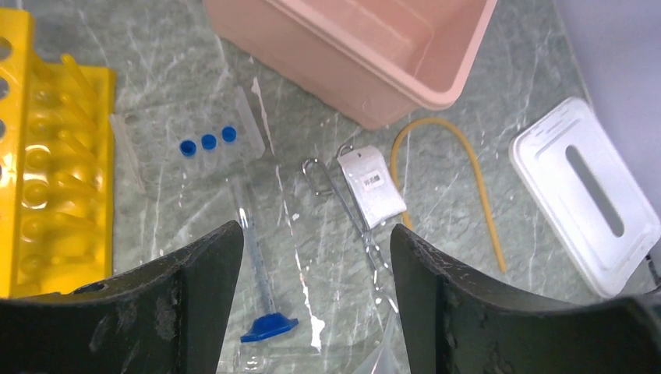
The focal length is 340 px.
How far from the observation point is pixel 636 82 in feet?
1.939

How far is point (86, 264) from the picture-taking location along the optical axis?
0.304 metres

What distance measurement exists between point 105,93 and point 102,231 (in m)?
0.140

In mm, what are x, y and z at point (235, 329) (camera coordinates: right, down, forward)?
(-97, 145, 347)

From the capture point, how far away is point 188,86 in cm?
38.1

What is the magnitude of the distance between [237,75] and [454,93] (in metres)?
0.249

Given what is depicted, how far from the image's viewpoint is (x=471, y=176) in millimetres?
487

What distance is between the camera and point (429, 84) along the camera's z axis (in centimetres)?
37.4

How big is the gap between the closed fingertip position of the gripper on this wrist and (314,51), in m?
0.233

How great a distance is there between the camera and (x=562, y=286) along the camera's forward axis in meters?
0.501

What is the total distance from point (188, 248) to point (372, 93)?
0.921 feet

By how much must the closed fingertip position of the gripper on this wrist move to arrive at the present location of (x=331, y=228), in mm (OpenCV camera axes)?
(8, 30, 253)

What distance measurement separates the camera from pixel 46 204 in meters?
0.304

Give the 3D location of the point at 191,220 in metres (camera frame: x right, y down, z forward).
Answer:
(-0.146, 0.034, 0.354)

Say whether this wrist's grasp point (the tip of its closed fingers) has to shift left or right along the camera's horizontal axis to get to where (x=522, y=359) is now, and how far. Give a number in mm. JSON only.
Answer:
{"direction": "right", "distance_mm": 37}

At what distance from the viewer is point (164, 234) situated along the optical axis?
34.3 centimetres

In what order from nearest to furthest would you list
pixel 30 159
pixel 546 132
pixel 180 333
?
pixel 180 333, pixel 30 159, pixel 546 132

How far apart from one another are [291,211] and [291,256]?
5.1cm

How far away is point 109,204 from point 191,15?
239 millimetres

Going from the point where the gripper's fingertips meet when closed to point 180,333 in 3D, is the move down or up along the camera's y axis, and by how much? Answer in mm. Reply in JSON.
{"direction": "down", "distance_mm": 21}

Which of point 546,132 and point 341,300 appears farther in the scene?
point 546,132

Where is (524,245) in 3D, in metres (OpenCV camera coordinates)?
(0.289, 0.084, 0.494)

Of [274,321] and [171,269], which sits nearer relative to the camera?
[171,269]

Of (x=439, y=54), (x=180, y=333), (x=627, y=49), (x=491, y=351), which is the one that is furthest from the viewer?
(x=627, y=49)

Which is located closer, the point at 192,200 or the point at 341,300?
the point at 192,200

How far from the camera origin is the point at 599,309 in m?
0.038

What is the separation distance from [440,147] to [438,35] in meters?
0.150
